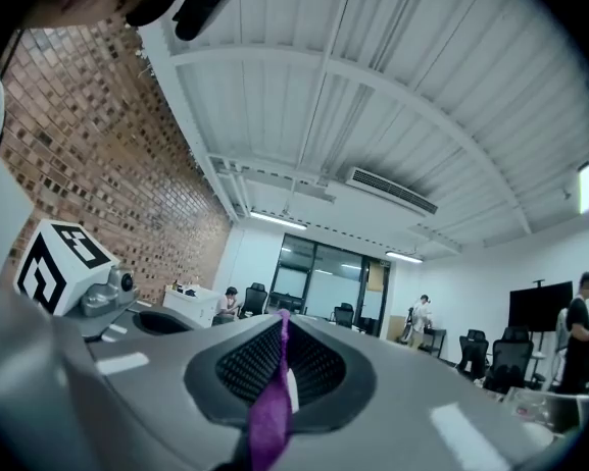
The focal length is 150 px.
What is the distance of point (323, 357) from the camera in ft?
0.21

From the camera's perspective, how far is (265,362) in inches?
2.99

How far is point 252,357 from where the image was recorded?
0.216ft

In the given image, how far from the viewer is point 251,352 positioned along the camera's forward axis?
6.6 centimetres

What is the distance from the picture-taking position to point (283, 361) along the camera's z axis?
0.09 meters

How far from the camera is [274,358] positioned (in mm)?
83

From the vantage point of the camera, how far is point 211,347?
0.05 m

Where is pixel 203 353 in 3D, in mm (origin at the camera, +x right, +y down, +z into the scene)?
(-36, 48, 48)

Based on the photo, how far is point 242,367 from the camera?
0.06 metres

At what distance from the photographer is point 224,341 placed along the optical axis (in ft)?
0.19

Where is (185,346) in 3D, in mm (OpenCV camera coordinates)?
(-45, 46, 48)
